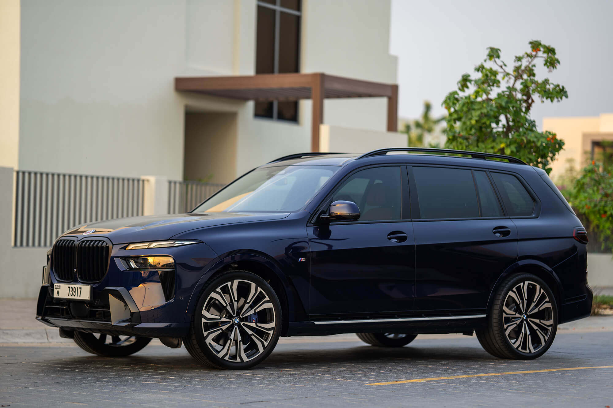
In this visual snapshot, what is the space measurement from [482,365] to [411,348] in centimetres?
187

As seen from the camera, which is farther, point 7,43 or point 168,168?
point 168,168

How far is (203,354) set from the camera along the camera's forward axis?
7207 millimetres

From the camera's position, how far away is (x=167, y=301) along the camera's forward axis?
6984 mm

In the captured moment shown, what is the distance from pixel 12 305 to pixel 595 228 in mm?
14686

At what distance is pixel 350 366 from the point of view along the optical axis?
26.9 feet

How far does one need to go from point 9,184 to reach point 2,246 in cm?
107

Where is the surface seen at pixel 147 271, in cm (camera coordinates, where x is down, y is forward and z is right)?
(54, 698, -126)

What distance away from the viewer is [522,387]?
6.92 meters

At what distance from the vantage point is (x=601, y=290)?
19.1m

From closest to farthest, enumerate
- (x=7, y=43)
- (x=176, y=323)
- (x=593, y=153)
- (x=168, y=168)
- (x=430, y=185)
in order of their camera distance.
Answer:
(x=176, y=323) < (x=430, y=185) < (x=7, y=43) < (x=168, y=168) < (x=593, y=153)

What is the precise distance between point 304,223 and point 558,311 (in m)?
3.11

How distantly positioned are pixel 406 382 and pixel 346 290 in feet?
3.55

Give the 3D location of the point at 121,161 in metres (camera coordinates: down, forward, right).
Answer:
(-0.99, 20.34, -4.29)

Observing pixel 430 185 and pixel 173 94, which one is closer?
pixel 430 185

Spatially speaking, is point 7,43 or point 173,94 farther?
point 173,94

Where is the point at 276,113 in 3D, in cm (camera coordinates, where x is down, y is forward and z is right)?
(-254, 2453, -84)

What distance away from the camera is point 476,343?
11.1 m

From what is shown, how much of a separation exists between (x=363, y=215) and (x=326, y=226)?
48cm

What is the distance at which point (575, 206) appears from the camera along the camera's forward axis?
20969mm

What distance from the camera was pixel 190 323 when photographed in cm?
707

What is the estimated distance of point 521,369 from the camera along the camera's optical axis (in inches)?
320

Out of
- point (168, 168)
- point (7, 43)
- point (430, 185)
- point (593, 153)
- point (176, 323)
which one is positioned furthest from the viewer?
point (593, 153)
